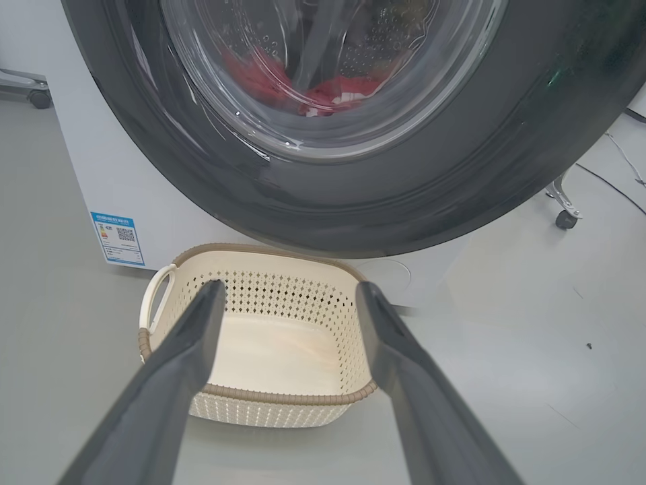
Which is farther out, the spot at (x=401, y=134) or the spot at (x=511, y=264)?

The spot at (x=511, y=264)

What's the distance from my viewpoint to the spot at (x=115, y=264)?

500 millimeters

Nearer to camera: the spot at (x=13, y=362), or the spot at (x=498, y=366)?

The spot at (x=13, y=362)

